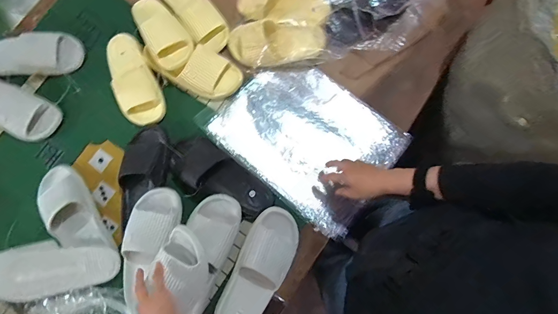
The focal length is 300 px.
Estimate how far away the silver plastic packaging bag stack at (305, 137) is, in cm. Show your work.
Edge pixels: (223, 105), (363, 205)
Physical size across the line of sight ≈ 39.7 cm
Size in pixels = √((363 - 223)² + (205 - 105)²) = 172 px
Depth = focal length × physical size / size in pixels = 300 × 39.7 / 172 = 69.2 cm
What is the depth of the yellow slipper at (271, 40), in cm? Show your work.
Edge pixels: (227, 45), (326, 38)
Physical size across the line of sight ≈ 23.7 cm
Size in pixels = √((326 - 227)² + (45 - 38)²) = 99 px
Depth = focal length × physical size / size in pixels = 300 × 23.7 / 99 = 71.8 cm
